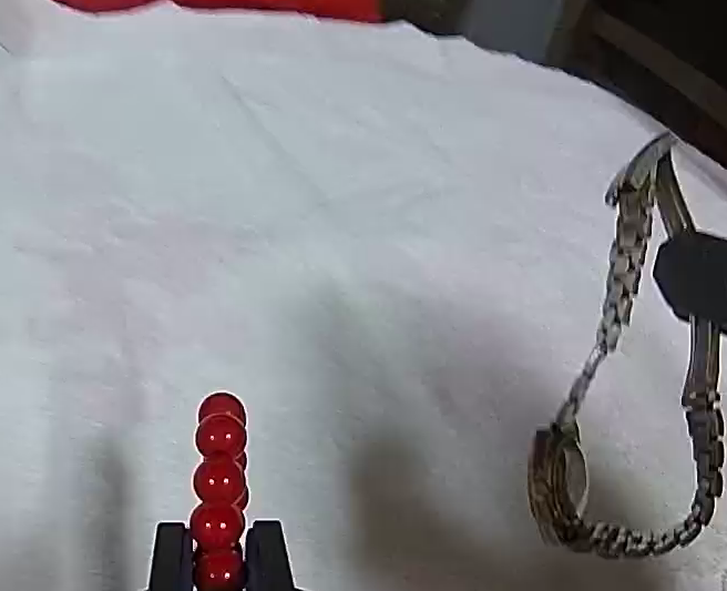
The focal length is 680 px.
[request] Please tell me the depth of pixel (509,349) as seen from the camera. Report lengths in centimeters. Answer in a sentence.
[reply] Pixel (509,349) lies at roughly 28.8 cm from the camera.
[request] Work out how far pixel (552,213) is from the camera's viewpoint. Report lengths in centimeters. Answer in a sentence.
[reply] Pixel (552,213) sits 40.8 cm from the camera.
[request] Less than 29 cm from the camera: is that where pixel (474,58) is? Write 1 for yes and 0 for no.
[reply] 0
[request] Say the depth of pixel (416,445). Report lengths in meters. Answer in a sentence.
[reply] The range from the camera to pixel (416,445) is 0.235 m.
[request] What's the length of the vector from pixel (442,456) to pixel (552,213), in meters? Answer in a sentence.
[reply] As the crow flies, pixel (442,456) to pixel (552,213) is 0.222 m.
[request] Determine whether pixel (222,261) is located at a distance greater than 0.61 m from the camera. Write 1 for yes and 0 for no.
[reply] 0
